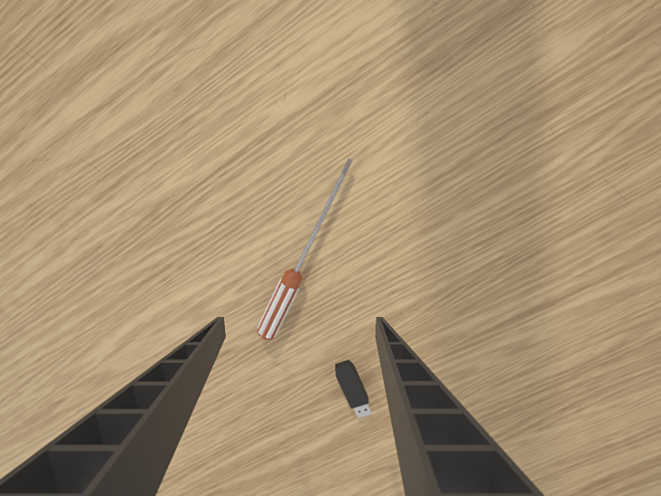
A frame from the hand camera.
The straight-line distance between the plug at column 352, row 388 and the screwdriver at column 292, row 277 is 10.4 centimeters.
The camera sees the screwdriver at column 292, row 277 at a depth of 23.9 centimeters.
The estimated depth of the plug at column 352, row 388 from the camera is 27.3 centimeters.
